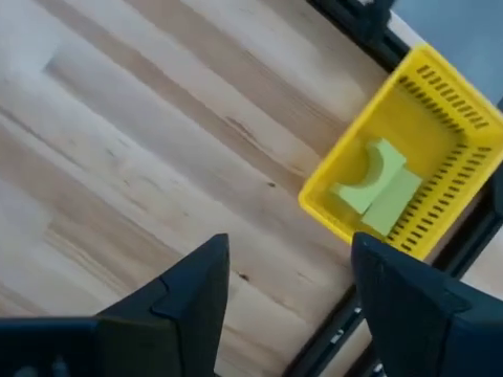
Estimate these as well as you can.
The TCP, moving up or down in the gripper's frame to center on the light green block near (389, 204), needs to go 6.5 centimeters down.
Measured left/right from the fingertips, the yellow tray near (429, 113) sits 14.4 centimeters to the right.
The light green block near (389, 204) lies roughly 22.3 centimeters from the fingertips.
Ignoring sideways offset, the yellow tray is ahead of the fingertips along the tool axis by 22.2 centimeters.
